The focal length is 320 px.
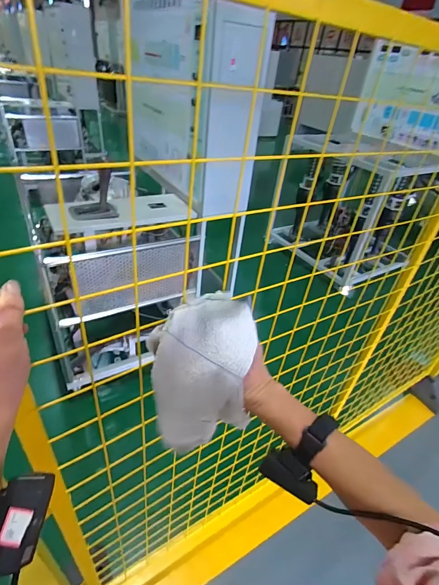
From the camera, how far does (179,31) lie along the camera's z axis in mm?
1193

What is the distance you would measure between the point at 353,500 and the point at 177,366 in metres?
0.249

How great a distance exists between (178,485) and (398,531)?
0.605m

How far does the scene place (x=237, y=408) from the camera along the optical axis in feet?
1.423

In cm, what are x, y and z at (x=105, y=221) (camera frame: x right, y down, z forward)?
(-45.7, -28.5, 130.7)

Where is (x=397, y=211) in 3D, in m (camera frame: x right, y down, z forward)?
(1.379, -0.629, 2.515)

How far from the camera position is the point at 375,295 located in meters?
0.802

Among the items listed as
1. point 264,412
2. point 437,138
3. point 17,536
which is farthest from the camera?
point 437,138

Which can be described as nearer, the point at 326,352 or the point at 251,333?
the point at 251,333

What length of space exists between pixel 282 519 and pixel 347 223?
224.1 centimetres

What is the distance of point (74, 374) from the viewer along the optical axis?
157.6 centimetres

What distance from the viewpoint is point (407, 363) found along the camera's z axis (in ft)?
4.546

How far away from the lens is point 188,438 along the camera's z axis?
0.479m

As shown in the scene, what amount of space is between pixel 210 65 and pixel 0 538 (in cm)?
126.5

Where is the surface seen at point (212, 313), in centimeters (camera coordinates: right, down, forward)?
(-1.0, 2.7, 43.1)

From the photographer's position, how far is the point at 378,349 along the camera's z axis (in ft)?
3.497

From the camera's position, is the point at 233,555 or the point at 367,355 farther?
the point at 233,555

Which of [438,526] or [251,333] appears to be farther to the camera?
[251,333]

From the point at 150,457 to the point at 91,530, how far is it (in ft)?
0.718

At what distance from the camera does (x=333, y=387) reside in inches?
40.82

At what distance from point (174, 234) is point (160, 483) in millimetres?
1405

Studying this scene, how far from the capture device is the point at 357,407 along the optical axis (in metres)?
1.344

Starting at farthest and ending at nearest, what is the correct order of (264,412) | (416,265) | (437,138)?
(437,138), (416,265), (264,412)
